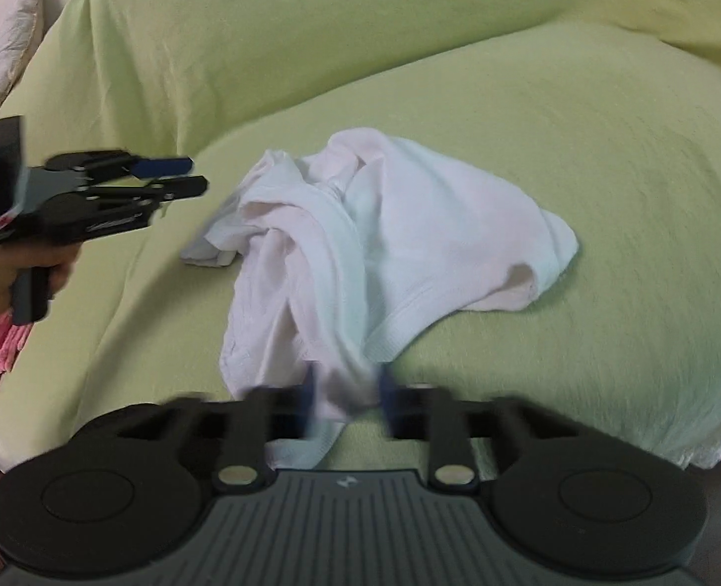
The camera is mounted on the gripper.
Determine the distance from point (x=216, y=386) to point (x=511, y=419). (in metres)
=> 0.216 m
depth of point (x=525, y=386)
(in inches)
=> 6.5 in
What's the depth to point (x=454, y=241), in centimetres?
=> 19.7 cm
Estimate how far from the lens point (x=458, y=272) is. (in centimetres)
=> 19.0 cm
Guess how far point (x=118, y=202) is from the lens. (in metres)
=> 0.225 m
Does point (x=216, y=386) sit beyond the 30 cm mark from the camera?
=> no
